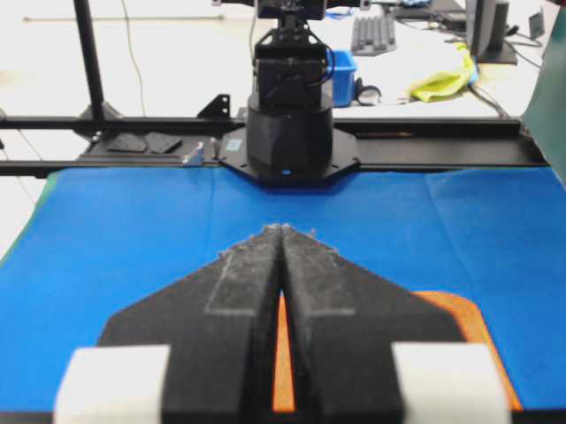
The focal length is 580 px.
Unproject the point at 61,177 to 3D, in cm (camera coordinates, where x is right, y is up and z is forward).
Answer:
(-29.5, 5.8, 77.8)

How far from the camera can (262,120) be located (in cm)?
71.9

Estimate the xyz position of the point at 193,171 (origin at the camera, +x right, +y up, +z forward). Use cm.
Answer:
(-11.9, 6.7, 79.7)

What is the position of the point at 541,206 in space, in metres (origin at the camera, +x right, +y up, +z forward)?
(0.334, 0.018, 0.731)

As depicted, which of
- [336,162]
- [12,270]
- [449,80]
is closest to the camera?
[12,270]

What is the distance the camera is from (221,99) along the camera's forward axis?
88.9 cm

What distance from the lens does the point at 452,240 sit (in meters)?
0.663

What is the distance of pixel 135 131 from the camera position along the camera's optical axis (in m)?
0.901

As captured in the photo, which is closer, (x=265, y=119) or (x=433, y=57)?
(x=265, y=119)

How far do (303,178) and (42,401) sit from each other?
410 millimetres

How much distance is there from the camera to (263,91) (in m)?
0.690

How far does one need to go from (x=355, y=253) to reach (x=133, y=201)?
29.0cm

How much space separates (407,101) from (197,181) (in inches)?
19.61

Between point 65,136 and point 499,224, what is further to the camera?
point 65,136

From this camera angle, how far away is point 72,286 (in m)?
0.582

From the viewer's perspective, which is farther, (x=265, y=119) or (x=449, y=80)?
(x=449, y=80)

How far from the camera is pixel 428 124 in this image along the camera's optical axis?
34.90 inches

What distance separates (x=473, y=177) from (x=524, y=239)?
15.1cm

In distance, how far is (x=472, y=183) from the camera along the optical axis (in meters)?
0.779

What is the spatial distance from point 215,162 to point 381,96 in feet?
1.382

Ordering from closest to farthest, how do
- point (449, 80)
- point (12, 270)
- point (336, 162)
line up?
point (12, 270)
point (336, 162)
point (449, 80)

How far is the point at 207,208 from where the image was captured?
2.346 ft
